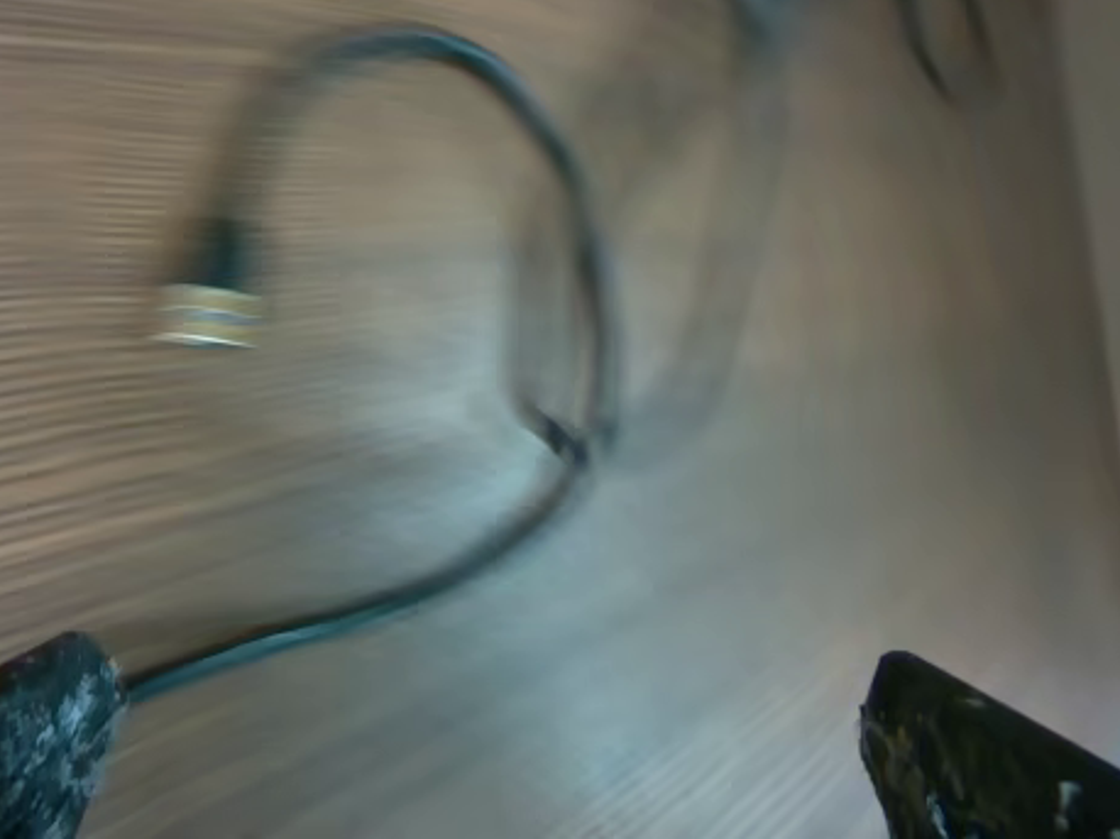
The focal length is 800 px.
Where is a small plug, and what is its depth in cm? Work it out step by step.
Location: (211, 311)
Opposite edges: (205, 345), (226, 219)
Size in pixels = √((226 - 205)² + (345 - 219)²) = 128 px
True size ≈ 3.1 cm
Distance = focal length · true size / size in pixels = 800 · 3.1 / 128 = 19.4 cm
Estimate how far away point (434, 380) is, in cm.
22.8
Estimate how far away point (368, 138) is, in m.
0.22
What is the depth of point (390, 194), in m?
0.22
